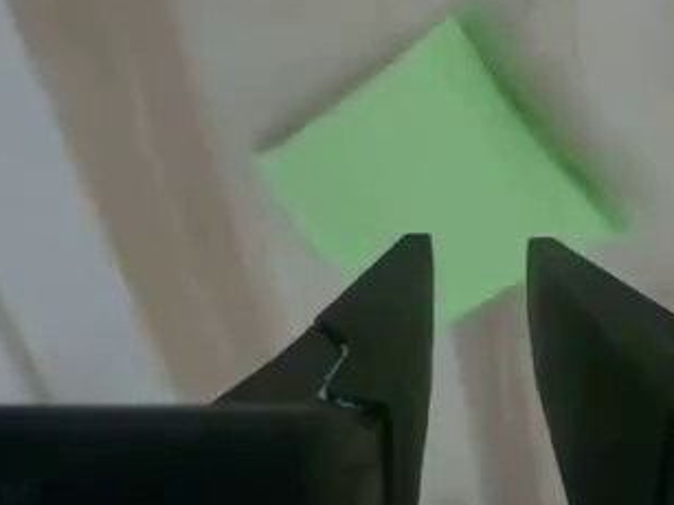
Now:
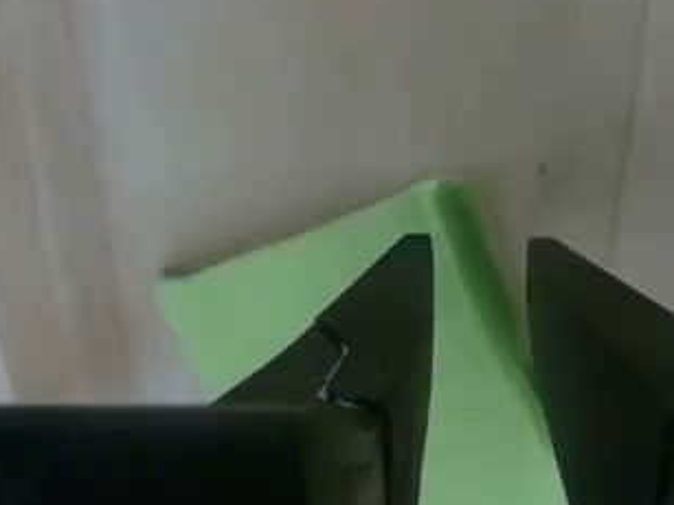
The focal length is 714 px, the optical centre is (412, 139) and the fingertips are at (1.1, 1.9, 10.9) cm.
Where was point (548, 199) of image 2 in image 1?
[531, 11]
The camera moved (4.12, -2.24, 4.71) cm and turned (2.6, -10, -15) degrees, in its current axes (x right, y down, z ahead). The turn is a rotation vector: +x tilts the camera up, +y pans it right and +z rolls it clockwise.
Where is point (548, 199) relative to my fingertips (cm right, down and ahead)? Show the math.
In image 1: (531, 11)
Lens distortion: small
Corrected for the turn = (531, 11) rotated by (-2.6, 10, 15) degrees = (688, 92)
Parallax in x = 688 − 548 = 140 px
Pixels from centre = 688 − 412 = 276 px
Depth = (focal length × move right − pixels from centre × move ahead) / parallax = (714 × 4.12 − 276 × 4.71) / 140 = (2941.68 − 1299.96) / 140 = 1641.72 / 140 = 11.7 cm
Right of the camera = (x − centre x) × depth / focal length = (548 − 412) × 11.7 / 714 = 2.2 cm
Down from the camera = (y − centre y) × depth / focal length = (199 − 139) × 11.7 / 714 = 1.0 cm
Offset = (right, down, depth) − fingertips = (2.2, 1.0, 11.7) − (1.1, 1.9, 10.9) = (1.1, -0.9, 0.8) cm
Is that point where the fingertips would close? maybe
